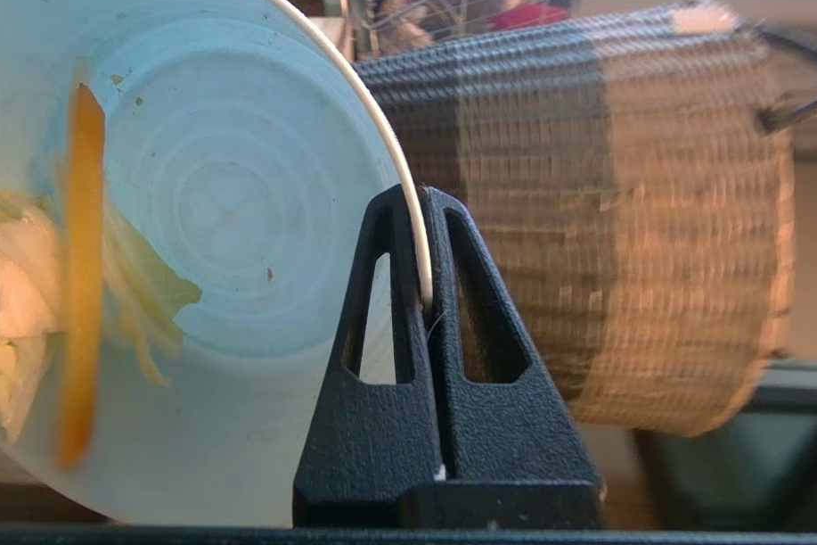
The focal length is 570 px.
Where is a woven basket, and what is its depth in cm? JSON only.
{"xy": [600, 205], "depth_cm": 47.1}
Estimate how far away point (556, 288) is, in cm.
48.0
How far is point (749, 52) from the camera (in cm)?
47.1
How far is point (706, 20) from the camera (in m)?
0.486
